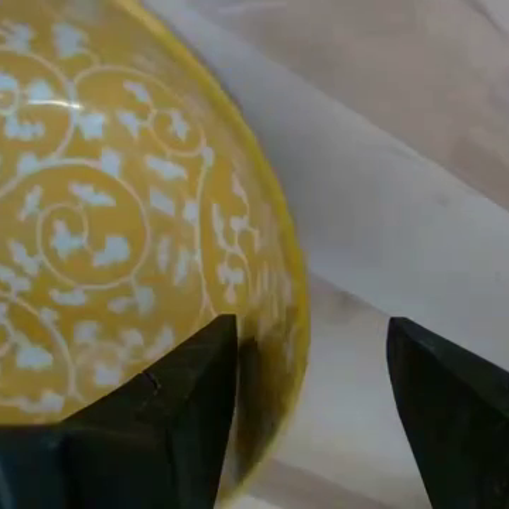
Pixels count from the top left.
Relative to the end effector, the patterned bowl at x=50, y=212 falls on the left.
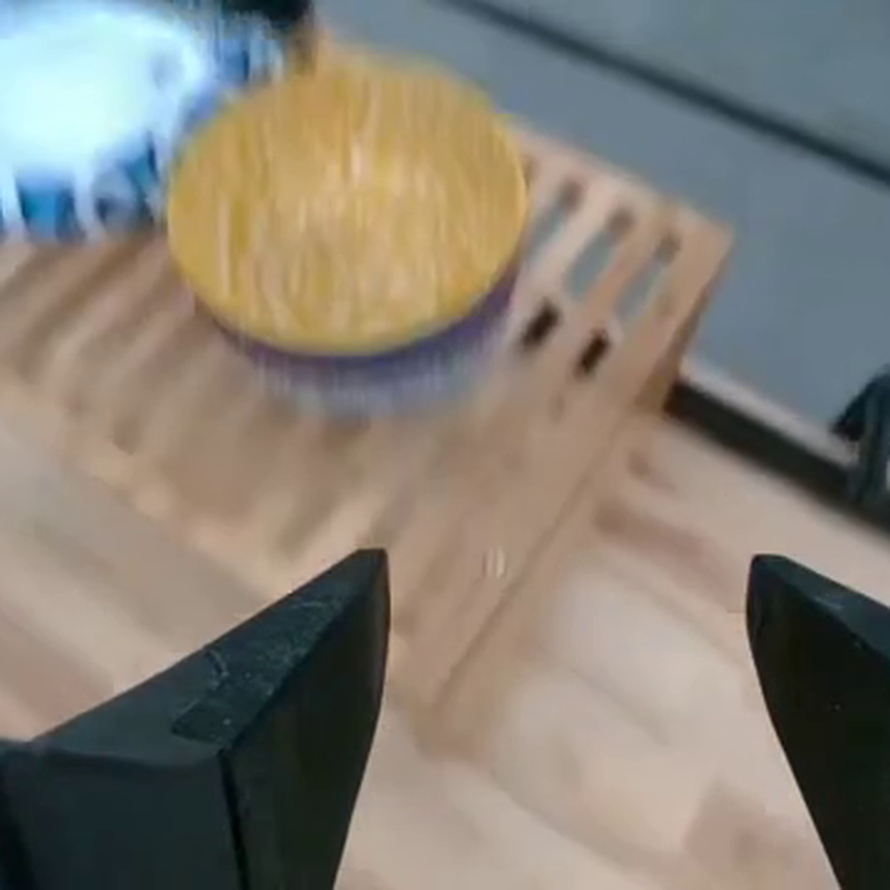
Relative to the end effector, the patterned bowl at x=349, y=189 falls on the left.
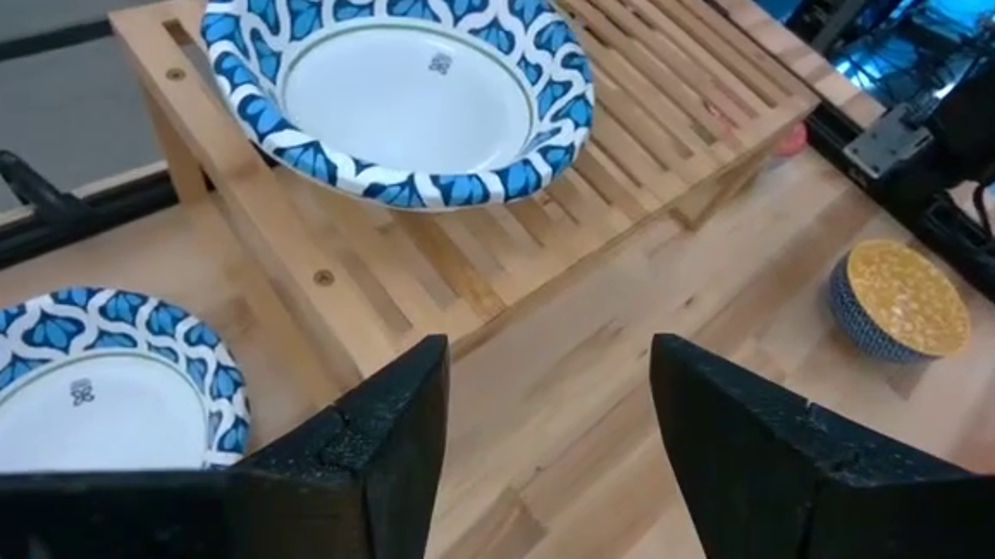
Relative to the end effector, the wide blue-and-white patterned bowl at x=95, y=379 falls on the left.
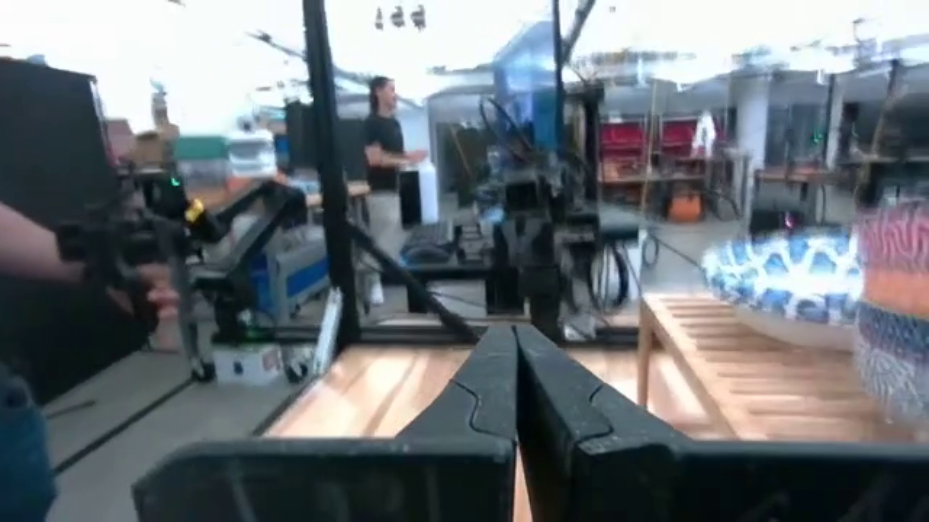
Relative to the end effector, the patterned bowl at x=891, y=340 falls on the right.
